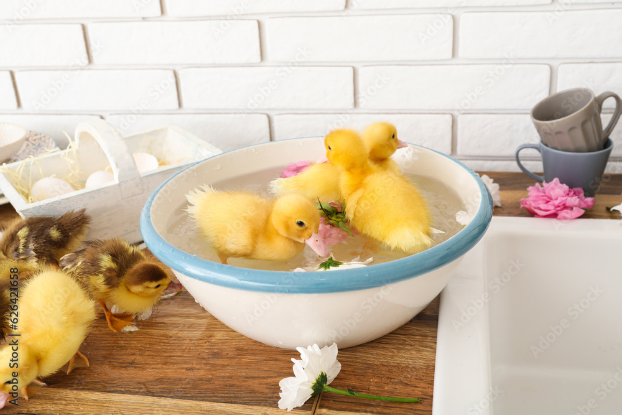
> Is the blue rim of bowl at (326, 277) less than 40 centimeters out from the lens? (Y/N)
N.
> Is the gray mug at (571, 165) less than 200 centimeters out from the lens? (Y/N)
Y.
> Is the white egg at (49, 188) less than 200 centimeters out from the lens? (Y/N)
Y.
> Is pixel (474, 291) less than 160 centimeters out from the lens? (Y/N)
Y.
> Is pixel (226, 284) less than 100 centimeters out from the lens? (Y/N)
Y.
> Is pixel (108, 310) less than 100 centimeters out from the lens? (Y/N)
Y.
